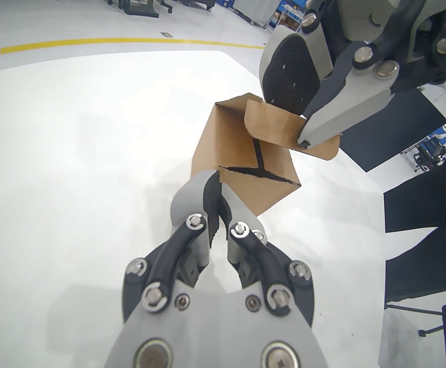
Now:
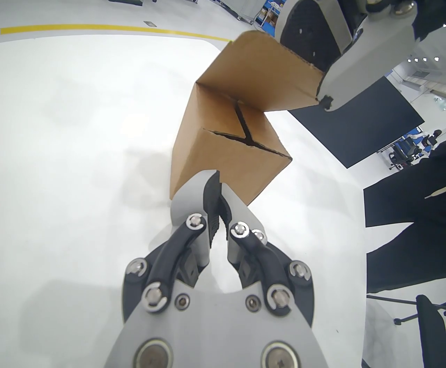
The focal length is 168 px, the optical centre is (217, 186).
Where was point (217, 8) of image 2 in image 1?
[230, 14]
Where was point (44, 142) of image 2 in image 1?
[82, 154]
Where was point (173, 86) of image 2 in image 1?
[191, 98]
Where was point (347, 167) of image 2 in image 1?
[366, 170]
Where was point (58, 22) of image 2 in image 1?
[81, 36]
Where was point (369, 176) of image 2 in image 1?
[392, 178]
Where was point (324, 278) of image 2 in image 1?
[340, 283]
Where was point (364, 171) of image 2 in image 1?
[388, 173]
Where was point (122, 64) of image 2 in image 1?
[145, 81]
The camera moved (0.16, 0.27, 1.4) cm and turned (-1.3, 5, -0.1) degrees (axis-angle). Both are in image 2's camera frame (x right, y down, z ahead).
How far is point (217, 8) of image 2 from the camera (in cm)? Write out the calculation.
Same point in image 1: (230, 14)
Lens distortion: too large to triangulate
Estimated depth ≈ 411.7 cm
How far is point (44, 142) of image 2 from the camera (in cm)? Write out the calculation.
Same point in image 1: (82, 154)
Lens distortion: too large to triangulate
Estimated depth ≈ 14.2 cm
